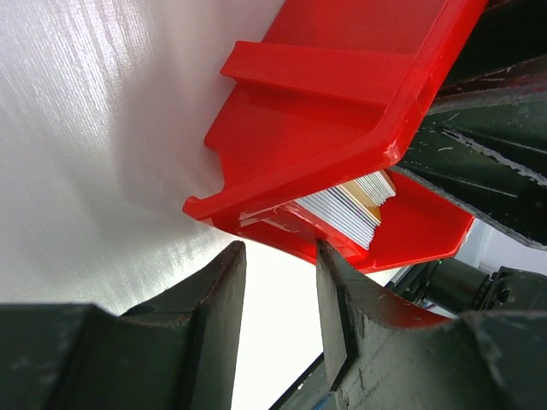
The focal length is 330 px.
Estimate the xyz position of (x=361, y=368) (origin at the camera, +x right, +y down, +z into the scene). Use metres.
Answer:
(0.016, 0.031, 0.064)

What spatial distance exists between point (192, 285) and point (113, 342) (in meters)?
0.052

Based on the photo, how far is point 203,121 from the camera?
0.129m

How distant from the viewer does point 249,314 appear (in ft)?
0.652

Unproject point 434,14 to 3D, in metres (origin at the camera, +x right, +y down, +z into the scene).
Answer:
(0.041, -0.051, 0.087)

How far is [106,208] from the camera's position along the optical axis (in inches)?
4.49

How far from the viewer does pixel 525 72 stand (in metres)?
0.087

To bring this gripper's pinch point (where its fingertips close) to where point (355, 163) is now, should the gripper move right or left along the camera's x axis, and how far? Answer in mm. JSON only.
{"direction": "right", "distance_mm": 19}

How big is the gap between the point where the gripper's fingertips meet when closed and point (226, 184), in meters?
0.047

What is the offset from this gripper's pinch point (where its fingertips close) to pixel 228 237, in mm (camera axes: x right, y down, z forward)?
(-25, -4, 12)

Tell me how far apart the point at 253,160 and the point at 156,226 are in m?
0.050

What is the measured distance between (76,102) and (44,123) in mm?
10

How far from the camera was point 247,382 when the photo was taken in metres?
0.225

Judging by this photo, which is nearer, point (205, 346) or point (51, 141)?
point (205, 346)

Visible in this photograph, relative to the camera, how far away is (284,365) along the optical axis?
0.256 meters

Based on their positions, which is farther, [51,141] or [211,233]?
[211,233]

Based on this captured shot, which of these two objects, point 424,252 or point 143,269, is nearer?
point 143,269

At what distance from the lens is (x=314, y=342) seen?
0.917 ft

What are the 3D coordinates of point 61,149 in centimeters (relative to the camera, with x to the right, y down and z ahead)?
(-6.4, -1.7, 9.8)

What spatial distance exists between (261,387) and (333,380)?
0.572 ft

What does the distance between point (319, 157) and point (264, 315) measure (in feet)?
0.481

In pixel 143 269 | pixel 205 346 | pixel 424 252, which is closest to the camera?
pixel 205 346

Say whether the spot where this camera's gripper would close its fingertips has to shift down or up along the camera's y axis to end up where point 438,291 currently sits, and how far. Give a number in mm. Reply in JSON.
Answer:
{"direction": "down", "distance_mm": 84}

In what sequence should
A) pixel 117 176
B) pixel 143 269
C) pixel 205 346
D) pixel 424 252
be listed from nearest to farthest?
1. pixel 205 346
2. pixel 117 176
3. pixel 143 269
4. pixel 424 252

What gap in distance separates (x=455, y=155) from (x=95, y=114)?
117 millimetres

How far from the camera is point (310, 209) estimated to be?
13.4cm

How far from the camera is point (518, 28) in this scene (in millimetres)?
100
